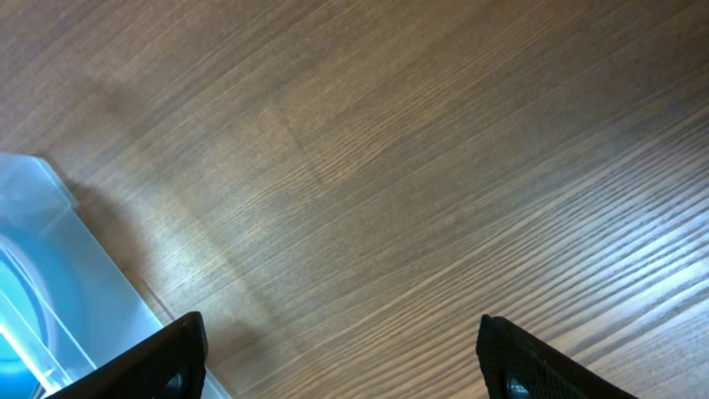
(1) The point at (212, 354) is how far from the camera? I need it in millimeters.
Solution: Roughly 364 mm.
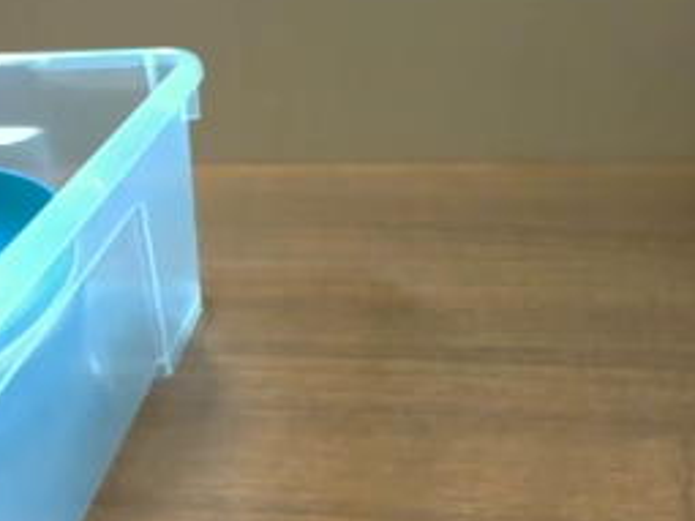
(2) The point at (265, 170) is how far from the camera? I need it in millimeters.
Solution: Roughly 641 mm.
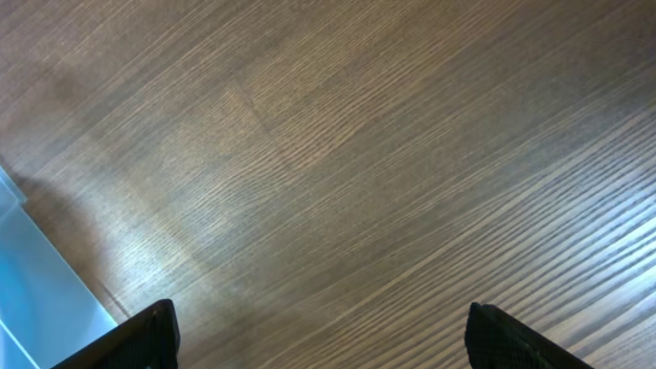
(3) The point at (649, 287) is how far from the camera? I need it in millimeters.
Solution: Roughly 312 mm.
